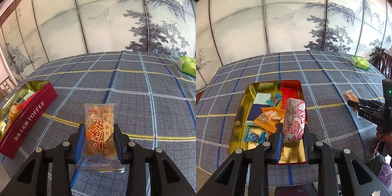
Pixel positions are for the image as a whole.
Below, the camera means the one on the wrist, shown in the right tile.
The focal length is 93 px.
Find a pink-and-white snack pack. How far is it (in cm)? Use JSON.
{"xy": [294, 120], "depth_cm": 10.5}
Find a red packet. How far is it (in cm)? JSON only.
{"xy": [289, 94], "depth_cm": 28.4}
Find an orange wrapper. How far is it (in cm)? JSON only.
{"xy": [269, 117], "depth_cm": 20.8}
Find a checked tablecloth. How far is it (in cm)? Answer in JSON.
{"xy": [331, 84], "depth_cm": 35.4}
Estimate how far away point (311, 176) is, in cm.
15.7
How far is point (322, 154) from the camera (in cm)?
6.0
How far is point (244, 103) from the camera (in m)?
0.26
